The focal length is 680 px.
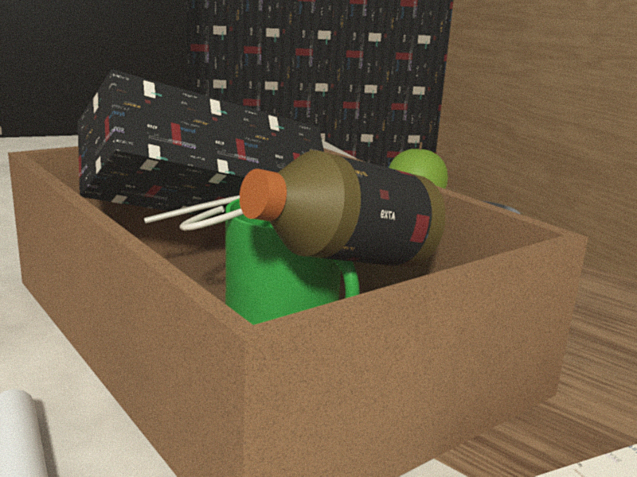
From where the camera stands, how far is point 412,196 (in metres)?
0.45

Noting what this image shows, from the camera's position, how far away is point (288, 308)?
0.50 metres

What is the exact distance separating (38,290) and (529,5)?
0.98 meters

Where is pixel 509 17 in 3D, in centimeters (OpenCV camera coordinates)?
(35.1, -40.7, 124.2)

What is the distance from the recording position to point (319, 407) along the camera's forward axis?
33.0 centimetres

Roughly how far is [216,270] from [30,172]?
0.648 feet

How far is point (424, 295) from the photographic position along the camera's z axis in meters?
0.35

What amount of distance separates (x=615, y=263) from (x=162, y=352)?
2.920 feet

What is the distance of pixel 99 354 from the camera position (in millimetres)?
457

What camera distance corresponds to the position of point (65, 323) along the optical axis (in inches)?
20.23

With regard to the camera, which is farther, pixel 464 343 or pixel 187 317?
pixel 464 343

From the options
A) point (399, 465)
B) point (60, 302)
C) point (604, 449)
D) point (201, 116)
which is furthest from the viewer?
point (201, 116)

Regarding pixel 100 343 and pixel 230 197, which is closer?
pixel 100 343

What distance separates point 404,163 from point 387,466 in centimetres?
53.8

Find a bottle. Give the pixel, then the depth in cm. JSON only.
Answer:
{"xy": [348, 210], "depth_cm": 40.7}

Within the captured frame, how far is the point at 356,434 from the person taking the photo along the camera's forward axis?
35.4 cm

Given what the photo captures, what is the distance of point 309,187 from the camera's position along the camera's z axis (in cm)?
40.4

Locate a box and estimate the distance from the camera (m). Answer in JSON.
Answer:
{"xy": [177, 145], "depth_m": 0.523}

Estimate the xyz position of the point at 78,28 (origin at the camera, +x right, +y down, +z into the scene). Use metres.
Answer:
(-0.671, -0.588, 1.886)
